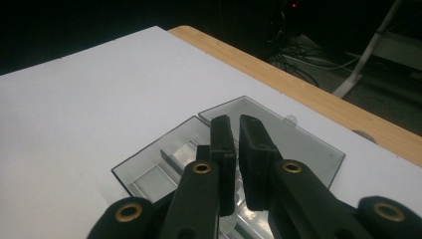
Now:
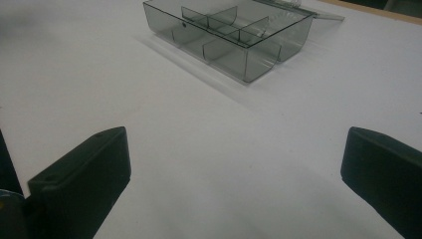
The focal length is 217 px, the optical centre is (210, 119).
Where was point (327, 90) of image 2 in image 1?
out of view
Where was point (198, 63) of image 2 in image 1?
out of view
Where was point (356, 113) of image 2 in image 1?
out of view
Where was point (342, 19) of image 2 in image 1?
[342, 153]
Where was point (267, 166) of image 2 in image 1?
out of view
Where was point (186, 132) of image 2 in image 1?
out of view
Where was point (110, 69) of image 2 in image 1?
out of view
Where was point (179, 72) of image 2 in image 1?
out of view
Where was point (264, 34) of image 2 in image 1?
hidden
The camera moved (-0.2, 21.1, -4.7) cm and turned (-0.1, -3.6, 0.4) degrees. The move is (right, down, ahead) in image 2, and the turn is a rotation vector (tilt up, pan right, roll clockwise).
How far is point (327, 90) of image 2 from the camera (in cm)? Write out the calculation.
Same point in image 1: out of view, so can't triangulate
Depth by eye: about 22.3 cm
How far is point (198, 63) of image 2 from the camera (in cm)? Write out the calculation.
Same point in image 1: out of view, so can't triangulate
Depth by eye: about 26.4 cm
